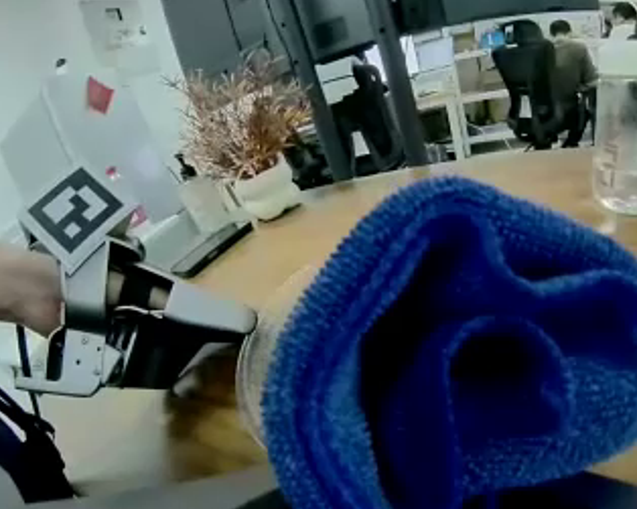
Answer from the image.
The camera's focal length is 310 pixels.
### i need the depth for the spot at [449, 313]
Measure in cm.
6.2cm.

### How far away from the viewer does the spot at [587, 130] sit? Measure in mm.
1723mm.

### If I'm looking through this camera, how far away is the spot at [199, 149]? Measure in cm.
52.2cm.

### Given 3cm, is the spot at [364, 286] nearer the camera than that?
No.

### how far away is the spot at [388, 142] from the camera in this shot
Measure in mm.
1886mm.

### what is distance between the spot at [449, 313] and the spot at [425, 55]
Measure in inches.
106.0in.

